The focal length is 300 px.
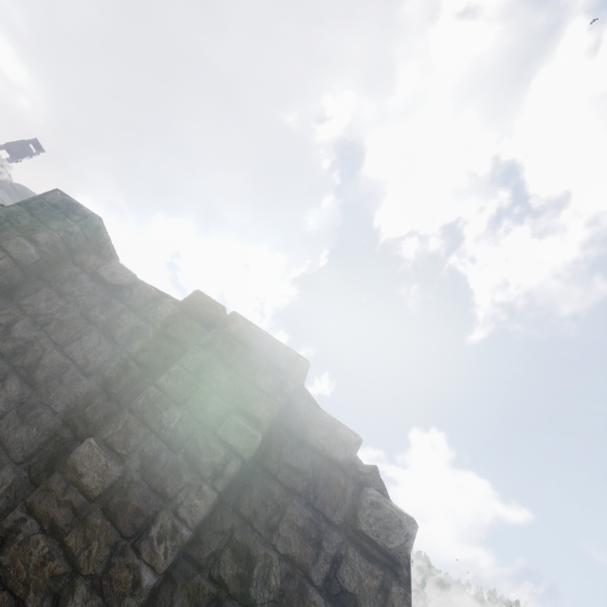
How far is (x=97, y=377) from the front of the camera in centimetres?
372

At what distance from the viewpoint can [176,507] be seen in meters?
2.67

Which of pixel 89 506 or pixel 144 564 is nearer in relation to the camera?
pixel 144 564

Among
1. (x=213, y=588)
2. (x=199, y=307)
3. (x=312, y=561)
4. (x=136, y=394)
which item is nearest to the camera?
(x=213, y=588)

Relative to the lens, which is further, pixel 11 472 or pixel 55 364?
pixel 55 364

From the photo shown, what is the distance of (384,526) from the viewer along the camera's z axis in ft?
10.2

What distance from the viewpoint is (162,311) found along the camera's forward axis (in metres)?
4.47

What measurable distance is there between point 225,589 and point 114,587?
2.97 feet

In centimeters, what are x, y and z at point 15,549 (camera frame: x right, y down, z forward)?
(-225, 192, 237)

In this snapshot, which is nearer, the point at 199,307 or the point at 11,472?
the point at 11,472

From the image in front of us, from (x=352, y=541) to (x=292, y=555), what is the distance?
604 mm

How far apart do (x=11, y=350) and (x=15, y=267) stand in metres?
1.31

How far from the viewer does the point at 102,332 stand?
4125 mm

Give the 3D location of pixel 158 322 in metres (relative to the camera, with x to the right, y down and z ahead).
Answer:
(-2.07, 0.28, 4.34)

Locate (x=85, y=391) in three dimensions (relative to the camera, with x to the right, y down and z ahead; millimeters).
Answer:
(-2580, 1040, 3598)

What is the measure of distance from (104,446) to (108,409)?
27.7 inches

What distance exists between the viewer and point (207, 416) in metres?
3.21

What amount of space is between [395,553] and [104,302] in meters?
4.78

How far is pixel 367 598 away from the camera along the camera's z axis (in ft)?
9.05

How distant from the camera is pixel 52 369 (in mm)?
3715

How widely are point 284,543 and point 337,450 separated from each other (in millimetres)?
1031

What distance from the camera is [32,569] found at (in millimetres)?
2314

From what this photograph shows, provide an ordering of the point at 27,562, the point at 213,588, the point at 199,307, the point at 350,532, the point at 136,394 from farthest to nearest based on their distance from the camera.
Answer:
the point at 199,307 → the point at 136,394 → the point at 350,532 → the point at 213,588 → the point at 27,562
